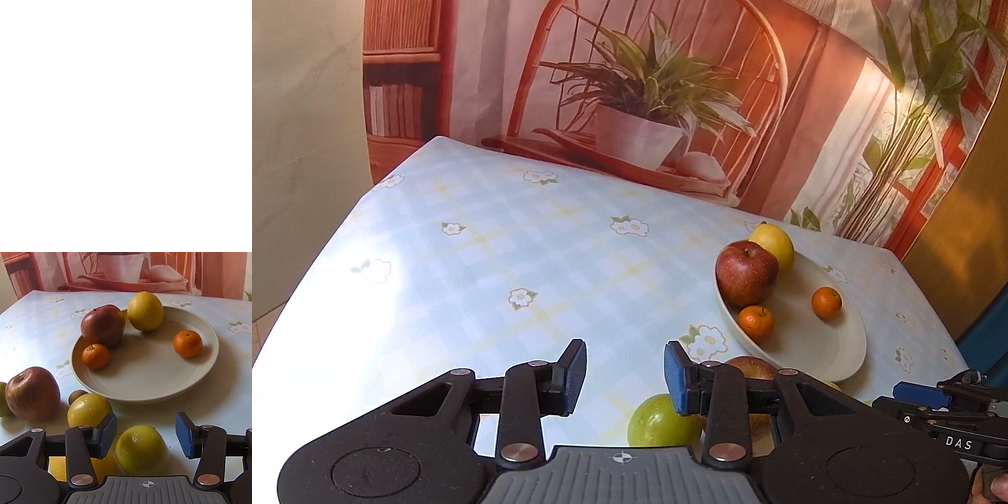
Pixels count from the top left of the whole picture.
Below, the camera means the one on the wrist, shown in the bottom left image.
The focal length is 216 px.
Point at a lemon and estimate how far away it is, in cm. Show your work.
Location: (146, 310)
Opposite edges: (128, 303), (162, 320)
Span in pixels = √((162 − 128)² + (320 − 303)²) = 38 px
Real span ≈ 5.7 cm
Depth = focal length × real span / span in pixels = 216 × 5.7 / 38 = 32.4 cm
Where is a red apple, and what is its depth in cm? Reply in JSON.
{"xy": [103, 325], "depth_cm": 27.6}
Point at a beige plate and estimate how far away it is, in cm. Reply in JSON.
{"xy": [147, 378], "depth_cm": 26.4}
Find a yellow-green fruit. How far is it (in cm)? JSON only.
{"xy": [141, 448], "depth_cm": 15.5}
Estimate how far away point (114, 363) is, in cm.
28.9
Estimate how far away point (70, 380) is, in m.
0.280
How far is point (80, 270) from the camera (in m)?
0.595
